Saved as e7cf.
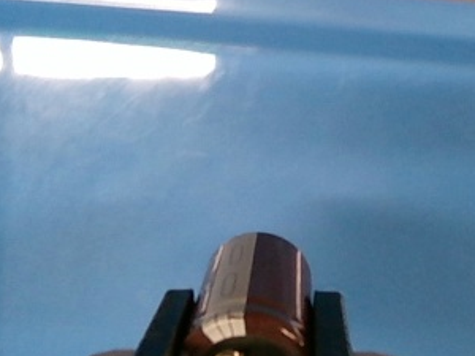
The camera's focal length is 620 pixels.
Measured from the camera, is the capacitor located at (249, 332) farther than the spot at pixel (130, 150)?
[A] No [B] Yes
[A]
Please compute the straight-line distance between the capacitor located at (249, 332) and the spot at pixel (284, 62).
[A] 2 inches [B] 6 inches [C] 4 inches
[B]
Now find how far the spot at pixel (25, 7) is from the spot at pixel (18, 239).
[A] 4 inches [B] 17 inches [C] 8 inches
[A]
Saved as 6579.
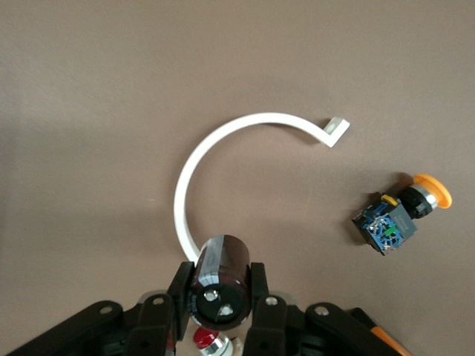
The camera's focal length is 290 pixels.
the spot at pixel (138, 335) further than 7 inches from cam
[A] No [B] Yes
[A]
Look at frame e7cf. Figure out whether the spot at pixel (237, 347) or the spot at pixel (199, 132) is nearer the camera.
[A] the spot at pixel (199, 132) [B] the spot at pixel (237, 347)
[B]
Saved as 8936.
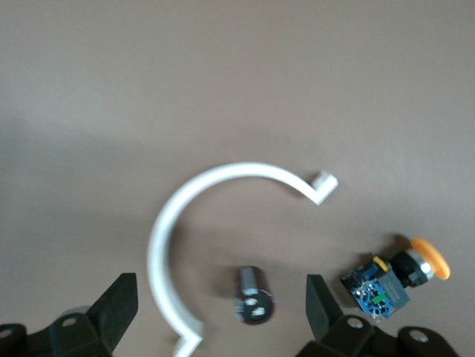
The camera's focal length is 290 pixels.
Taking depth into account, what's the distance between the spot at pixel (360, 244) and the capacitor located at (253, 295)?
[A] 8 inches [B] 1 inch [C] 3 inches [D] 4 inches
[D]
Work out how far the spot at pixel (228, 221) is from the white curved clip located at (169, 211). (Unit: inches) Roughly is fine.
2 inches
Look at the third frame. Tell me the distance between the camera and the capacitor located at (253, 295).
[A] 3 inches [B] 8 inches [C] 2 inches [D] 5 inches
[B]
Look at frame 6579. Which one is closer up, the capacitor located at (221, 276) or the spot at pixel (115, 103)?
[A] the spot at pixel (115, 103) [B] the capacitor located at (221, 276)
[B]
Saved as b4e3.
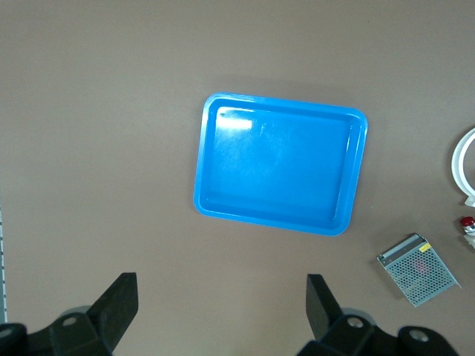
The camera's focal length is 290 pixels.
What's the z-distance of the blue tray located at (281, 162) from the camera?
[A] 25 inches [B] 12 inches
[A]
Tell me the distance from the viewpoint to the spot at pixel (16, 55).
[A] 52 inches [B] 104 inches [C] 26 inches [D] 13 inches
[C]
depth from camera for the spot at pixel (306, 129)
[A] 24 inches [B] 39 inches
[A]
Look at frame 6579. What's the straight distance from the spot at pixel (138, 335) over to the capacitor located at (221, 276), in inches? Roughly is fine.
2 inches
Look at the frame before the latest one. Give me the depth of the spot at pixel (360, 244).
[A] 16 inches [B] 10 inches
[B]
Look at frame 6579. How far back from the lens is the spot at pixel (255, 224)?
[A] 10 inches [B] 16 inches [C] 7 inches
[A]
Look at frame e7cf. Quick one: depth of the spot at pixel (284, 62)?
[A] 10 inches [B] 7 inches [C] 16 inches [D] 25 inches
[A]
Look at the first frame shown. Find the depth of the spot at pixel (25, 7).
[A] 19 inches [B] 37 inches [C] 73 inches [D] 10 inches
[D]
